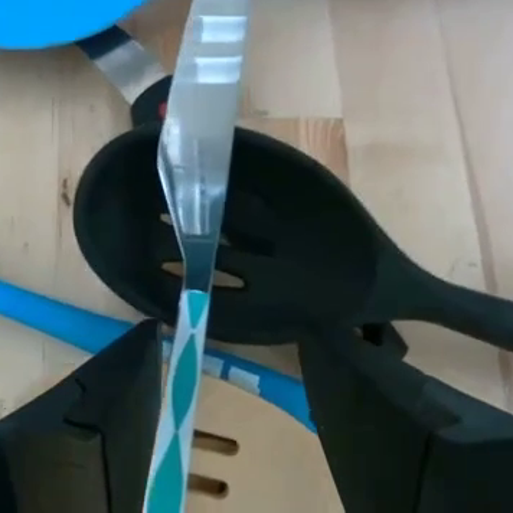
(1) Suppose you drive the end effector forward by 0.07 meters. Would you still come up short of the black slotted spoon at <232, 261>? Answer yes or no.
Solution: No
